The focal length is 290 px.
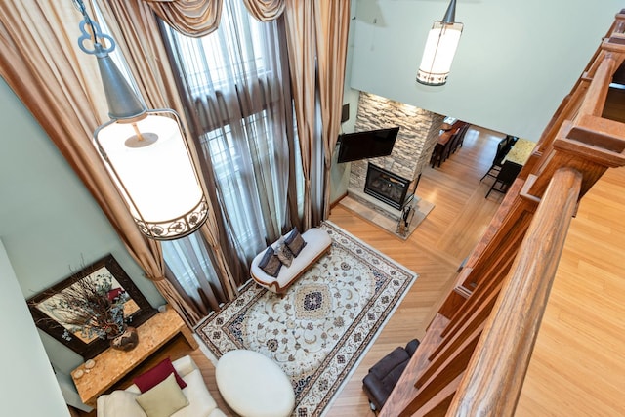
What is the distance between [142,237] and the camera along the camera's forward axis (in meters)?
2.37

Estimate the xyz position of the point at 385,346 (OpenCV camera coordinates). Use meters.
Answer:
(0.87, 1.64, 3.40)

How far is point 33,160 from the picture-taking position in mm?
1742

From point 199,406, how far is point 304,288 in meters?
1.74

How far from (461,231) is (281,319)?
330cm

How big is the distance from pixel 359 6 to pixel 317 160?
6.25 ft

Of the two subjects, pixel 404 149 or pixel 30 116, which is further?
pixel 404 149

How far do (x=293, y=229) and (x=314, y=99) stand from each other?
169 centimetres

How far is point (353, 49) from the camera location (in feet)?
12.2

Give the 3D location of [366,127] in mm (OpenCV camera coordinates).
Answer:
(854, -1278, 4496)

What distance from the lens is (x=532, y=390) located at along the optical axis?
1099 millimetres

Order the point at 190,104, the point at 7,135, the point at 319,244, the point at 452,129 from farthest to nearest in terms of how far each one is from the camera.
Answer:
1. the point at 452,129
2. the point at 319,244
3. the point at 190,104
4. the point at 7,135

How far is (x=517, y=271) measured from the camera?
57cm

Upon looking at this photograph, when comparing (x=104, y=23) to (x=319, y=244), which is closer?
(x=104, y=23)

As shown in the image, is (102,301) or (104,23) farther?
(102,301)

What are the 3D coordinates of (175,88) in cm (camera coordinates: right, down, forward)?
(-101, -88, 210)

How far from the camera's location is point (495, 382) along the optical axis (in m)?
0.44

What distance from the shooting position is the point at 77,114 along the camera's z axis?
173cm

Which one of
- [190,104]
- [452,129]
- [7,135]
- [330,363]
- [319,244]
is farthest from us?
[452,129]

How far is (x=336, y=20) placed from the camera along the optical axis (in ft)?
9.96

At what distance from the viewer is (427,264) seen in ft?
14.1

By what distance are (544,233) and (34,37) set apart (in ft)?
7.53

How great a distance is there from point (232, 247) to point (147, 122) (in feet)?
8.42
